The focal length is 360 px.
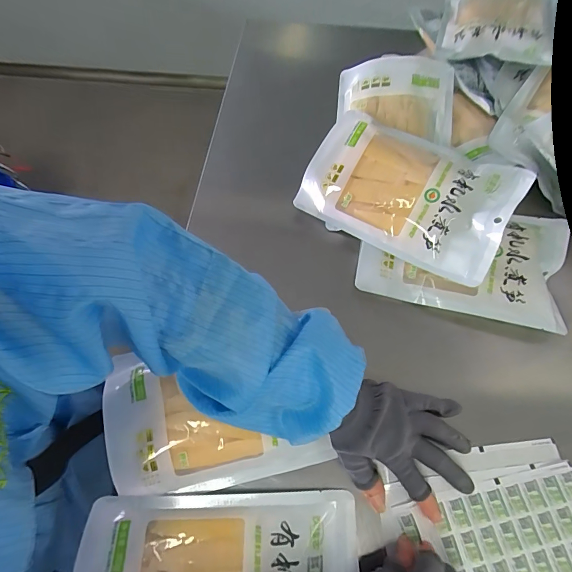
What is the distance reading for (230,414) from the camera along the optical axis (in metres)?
0.325

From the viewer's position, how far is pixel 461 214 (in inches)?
16.79

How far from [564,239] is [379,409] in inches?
13.33

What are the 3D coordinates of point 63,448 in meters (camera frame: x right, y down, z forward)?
(-0.242, 0.177, 0.387)

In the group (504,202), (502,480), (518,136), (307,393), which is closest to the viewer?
(307,393)

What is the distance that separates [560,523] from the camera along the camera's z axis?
0.348m

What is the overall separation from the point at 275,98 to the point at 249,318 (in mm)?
494

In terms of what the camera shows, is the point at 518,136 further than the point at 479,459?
Yes

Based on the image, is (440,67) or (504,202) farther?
(440,67)

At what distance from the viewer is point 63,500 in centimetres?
38.2

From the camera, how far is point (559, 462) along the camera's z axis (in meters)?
0.369

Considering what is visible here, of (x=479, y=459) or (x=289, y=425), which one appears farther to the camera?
(x=479, y=459)

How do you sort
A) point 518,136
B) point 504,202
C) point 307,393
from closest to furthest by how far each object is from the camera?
1. point 307,393
2. point 504,202
3. point 518,136

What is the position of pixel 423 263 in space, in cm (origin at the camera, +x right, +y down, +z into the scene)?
(16.9, -2.8, 43.7)

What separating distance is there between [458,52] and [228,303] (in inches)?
19.10

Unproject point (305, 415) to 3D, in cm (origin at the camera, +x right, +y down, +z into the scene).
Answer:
(1.8, 12.0, 32.8)

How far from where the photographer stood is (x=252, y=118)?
672mm

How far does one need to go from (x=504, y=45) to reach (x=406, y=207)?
283mm

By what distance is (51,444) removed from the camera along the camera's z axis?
373mm

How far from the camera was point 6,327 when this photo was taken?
194mm

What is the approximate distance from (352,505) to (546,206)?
452mm

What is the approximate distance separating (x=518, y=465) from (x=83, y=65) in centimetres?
227.3

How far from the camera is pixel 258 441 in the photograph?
36.1 centimetres
